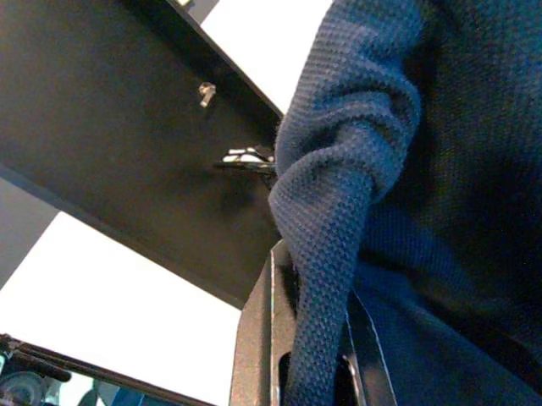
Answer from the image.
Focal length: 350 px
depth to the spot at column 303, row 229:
64 mm
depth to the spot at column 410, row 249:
96 mm
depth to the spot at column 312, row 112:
66 mm
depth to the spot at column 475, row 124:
75 mm
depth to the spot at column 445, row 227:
91 mm
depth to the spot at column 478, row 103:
73 mm
